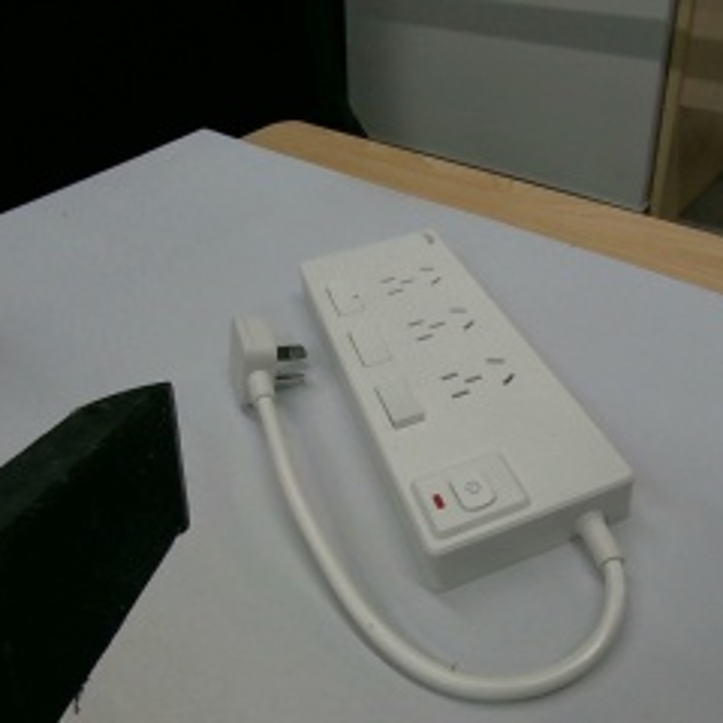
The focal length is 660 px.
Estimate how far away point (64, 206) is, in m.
0.52
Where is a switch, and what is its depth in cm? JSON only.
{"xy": [402, 405], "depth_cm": 28.3}
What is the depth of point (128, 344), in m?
0.38
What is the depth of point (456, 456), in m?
0.26
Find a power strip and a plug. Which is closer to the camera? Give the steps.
Power strip: at (498, 459), depth ~ 25.8 cm
Plug: at (269, 356), depth ~ 31.1 cm
Compare the depths: 25.8 < 31.1
Closer to the camera: power strip
